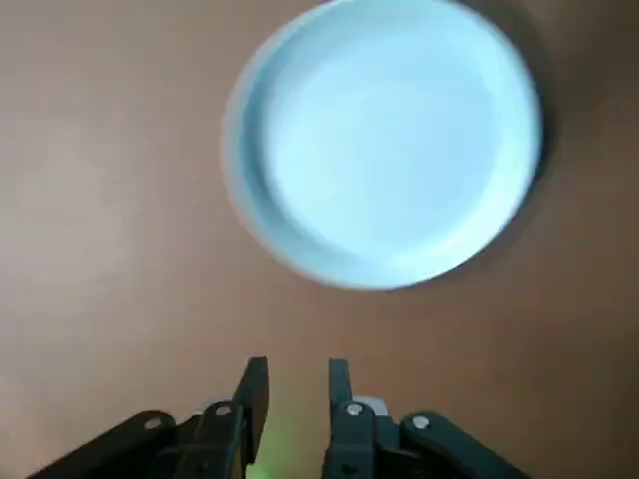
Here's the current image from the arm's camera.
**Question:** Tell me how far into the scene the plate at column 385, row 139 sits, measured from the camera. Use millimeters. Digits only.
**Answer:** 240

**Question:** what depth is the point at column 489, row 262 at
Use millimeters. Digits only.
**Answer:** 276

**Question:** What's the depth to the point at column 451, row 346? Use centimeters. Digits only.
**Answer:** 31.8

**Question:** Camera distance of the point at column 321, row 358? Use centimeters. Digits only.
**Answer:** 33.9

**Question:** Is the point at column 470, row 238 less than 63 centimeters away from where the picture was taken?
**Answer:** yes

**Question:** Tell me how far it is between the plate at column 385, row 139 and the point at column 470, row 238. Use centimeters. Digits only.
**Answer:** 8.9

